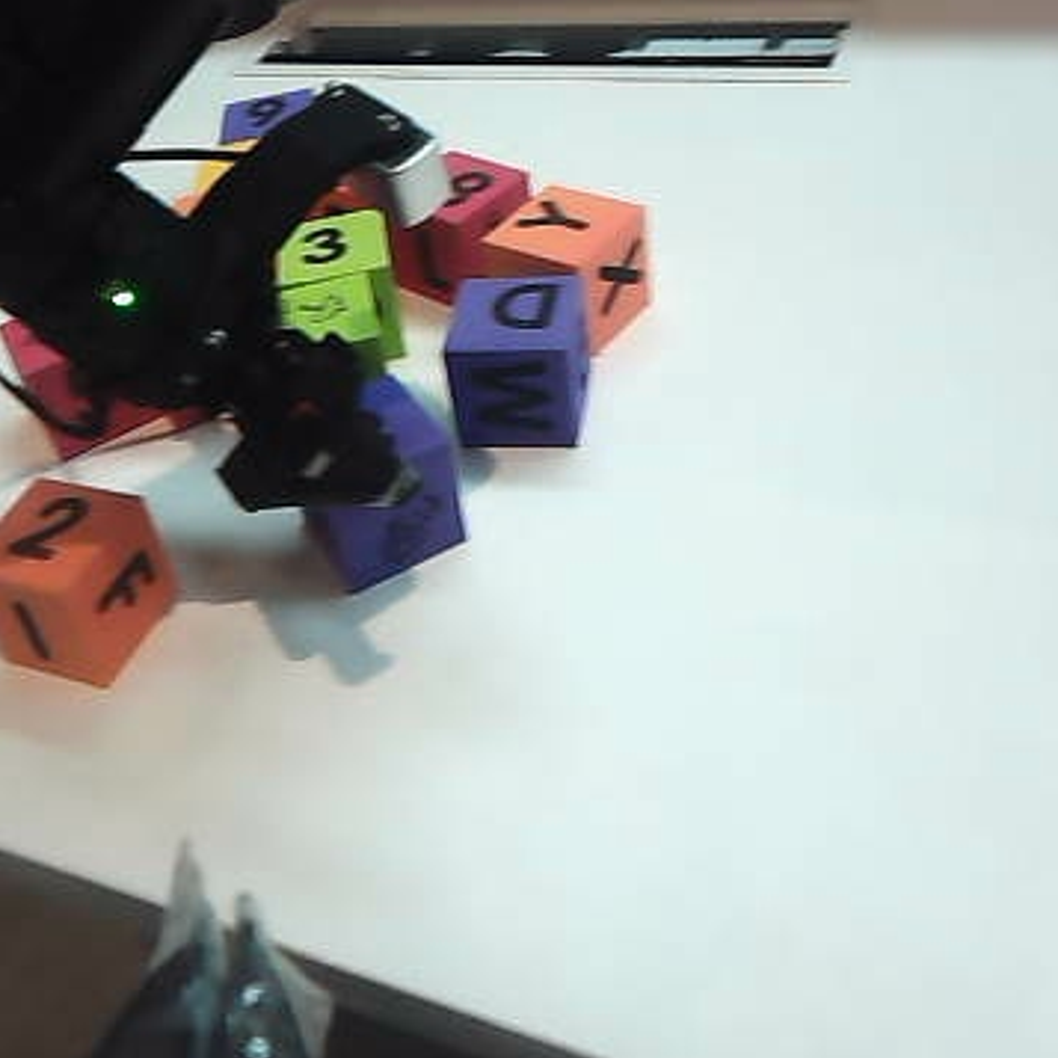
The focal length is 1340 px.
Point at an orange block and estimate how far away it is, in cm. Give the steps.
Position in the image: (570, 229)
Endpoints: (522, 207), (648, 301)
Size in the image = √((648 − 522)² + (301 − 207)²) = 157 px
Physical size ≈ 6.9 cm
Depth = focal length × physical size ÷ size in the image = 1340 × 6.9 ÷ 157 = 58.9 cm
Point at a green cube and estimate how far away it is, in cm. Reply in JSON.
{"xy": [345, 244], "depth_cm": 60.3}
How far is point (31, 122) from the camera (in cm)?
37.0
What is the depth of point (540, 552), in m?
0.50
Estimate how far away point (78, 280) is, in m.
0.40
